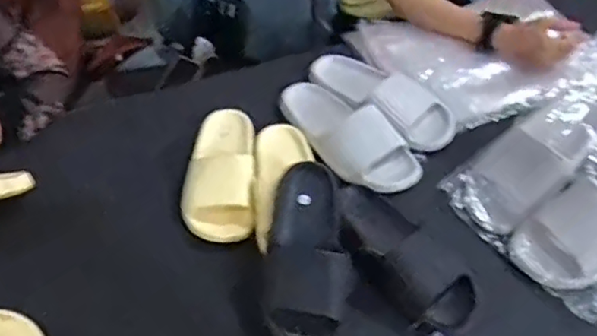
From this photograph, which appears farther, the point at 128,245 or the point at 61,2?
the point at 61,2

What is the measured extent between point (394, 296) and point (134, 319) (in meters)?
0.34

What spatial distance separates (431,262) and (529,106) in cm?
40.5

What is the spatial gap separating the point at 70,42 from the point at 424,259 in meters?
1.06

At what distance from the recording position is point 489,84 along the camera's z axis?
1.03 metres

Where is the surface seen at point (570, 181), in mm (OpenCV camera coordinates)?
(373, 18, 826)

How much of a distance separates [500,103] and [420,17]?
0.981 feet

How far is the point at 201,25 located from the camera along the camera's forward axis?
1500mm

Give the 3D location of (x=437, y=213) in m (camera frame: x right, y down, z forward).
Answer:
(0.198, 0.065, 0.861)

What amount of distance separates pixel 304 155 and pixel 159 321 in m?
0.33

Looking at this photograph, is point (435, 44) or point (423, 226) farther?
point (435, 44)

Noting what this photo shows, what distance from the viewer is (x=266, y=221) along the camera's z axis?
0.83 metres

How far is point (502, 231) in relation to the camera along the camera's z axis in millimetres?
844

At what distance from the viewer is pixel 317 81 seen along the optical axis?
3.403 feet

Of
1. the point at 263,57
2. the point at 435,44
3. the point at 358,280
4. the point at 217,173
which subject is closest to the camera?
the point at 358,280

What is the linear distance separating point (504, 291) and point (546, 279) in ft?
0.20

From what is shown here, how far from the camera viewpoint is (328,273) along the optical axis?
781 millimetres

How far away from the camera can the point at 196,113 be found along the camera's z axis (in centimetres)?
133.2

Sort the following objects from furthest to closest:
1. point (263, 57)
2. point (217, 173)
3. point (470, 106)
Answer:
point (263, 57), point (470, 106), point (217, 173)

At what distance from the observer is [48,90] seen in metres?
1.02

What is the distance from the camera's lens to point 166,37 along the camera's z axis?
1686 millimetres

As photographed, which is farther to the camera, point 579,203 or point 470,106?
point 470,106

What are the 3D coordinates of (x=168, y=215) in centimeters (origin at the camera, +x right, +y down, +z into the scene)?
(-20.8, 7.6, 96.1)
